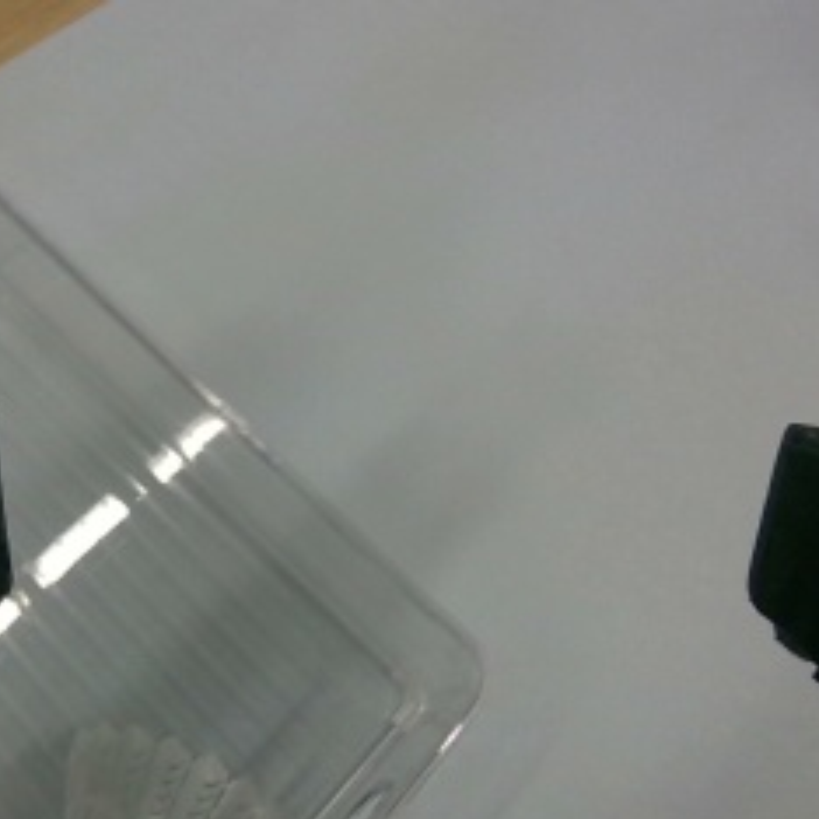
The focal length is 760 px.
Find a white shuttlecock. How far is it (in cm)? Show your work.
Position in the image: (152, 792)
Opposite edges: (68, 782), (246, 782)
Span in the image = 246 - 68 = 178 px
Physical span ≈ 5.2 cm
Depth = focal length · physical span / span in the image = 760 · 5.2 / 178 = 22.2 cm
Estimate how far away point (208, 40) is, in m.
0.352
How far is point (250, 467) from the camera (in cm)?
26.6
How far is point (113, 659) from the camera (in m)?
0.238
